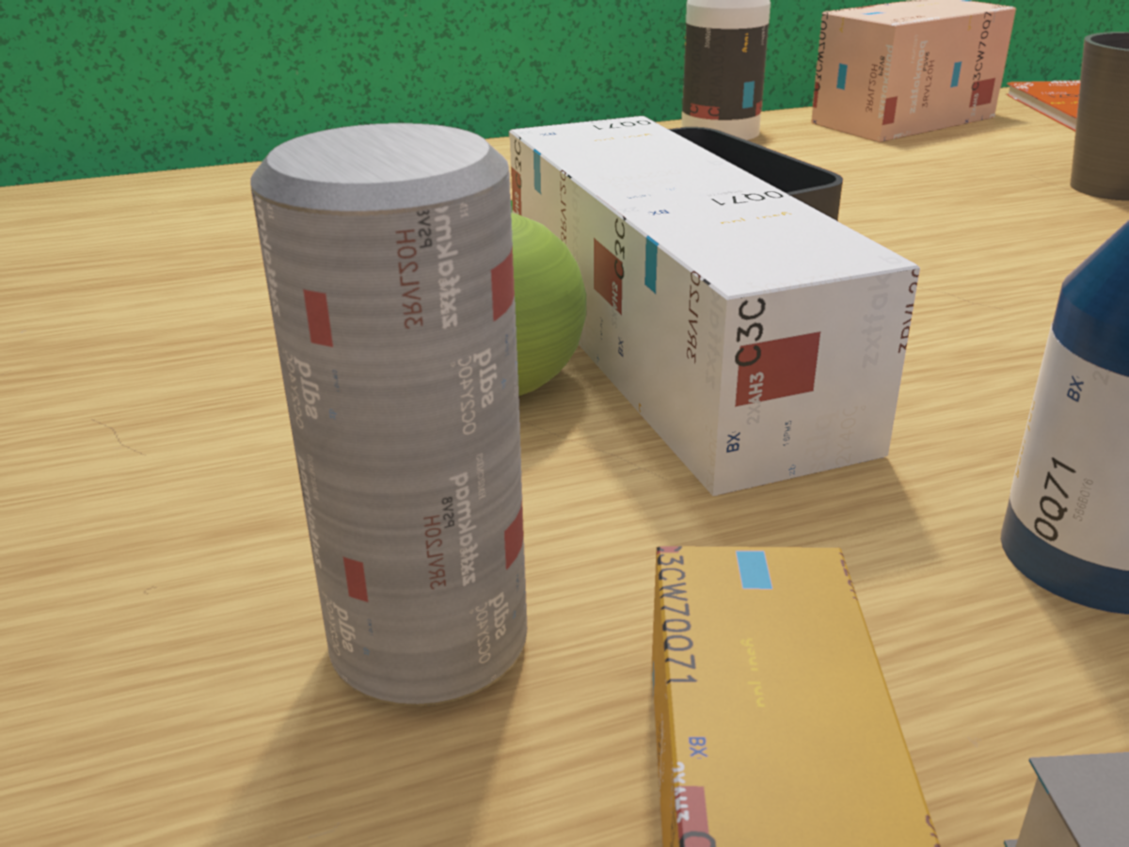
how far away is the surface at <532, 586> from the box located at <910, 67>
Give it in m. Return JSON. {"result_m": 0.552}
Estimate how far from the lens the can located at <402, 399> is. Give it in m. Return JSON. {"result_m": 0.211}
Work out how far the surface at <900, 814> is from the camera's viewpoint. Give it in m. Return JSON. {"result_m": 0.182}
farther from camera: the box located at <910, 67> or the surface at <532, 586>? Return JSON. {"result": "box located at <910, 67>"}
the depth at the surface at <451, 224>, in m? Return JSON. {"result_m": 0.197}
